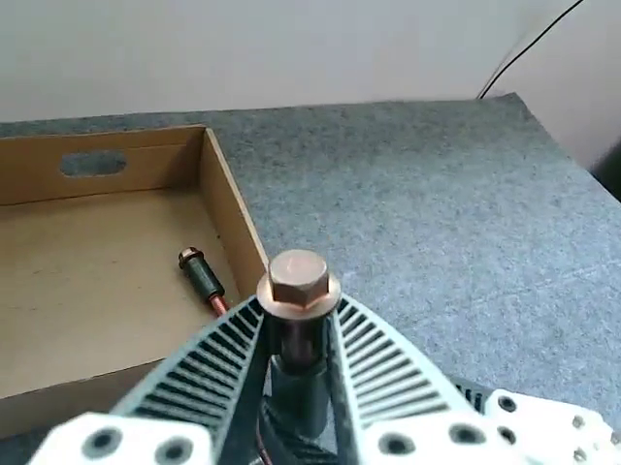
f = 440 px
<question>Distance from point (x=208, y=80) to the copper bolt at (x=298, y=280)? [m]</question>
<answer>0.385 metres.</answer>
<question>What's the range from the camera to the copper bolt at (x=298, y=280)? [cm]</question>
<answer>11.3 centimetres.</answer>
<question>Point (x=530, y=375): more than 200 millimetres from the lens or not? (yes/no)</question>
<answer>Yes.</answer>
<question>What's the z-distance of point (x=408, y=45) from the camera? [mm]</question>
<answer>517 millimetres.</answer>
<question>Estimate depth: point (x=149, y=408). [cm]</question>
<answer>8.4 centimetres.</answer>
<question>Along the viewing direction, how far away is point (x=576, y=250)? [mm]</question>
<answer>493 millimetres.</answer>
